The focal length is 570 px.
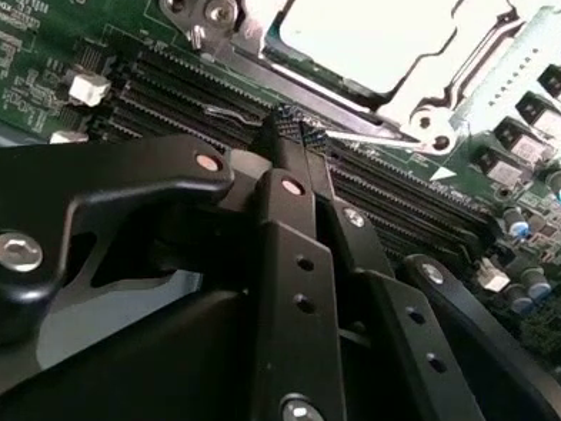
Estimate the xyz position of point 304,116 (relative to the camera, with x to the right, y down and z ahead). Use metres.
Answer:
(0.007, -0.030, 0.180)

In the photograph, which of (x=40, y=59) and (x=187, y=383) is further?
(x=40, y=59)

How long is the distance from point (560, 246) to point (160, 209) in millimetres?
166

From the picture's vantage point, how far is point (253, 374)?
0.222 feet

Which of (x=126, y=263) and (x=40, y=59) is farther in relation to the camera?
(x=40, y=59)

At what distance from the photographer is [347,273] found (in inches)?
4.18

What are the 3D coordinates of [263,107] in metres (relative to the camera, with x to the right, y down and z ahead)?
(-0.006, -0.032, 0.176)

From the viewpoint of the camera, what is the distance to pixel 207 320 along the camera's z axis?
8.2cm

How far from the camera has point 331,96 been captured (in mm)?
171

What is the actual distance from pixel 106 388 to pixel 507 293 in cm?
19.0

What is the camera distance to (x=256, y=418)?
6.2 centimetres

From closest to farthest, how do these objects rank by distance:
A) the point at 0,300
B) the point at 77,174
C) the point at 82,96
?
the point at 0,300, the point at 77,174, the point at 82,96

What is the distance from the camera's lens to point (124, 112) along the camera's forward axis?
0.172 m

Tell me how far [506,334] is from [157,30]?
121mm

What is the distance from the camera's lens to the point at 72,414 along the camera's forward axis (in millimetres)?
60

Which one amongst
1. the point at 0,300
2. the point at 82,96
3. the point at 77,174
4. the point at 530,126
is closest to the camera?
the point at 0,300

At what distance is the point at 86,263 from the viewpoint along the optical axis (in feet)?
0.305

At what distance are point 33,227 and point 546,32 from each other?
0.152 meters

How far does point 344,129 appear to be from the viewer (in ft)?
0.596

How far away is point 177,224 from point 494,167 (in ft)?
0.389

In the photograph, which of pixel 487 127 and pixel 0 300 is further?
pixel 487 127

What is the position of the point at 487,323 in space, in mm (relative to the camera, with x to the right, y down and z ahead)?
(39, 22, 112)

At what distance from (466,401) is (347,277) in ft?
0.105
